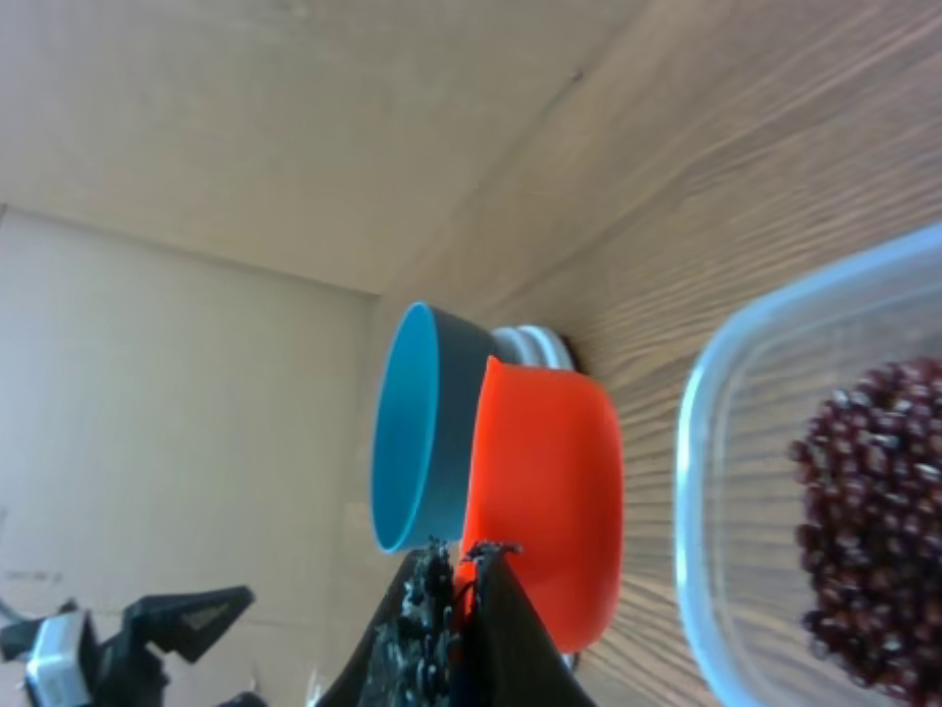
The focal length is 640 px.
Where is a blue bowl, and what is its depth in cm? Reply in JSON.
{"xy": [442, 346], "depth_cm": 37.2}
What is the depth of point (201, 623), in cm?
47.7
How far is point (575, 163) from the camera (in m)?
0.485
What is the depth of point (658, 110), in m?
0.385
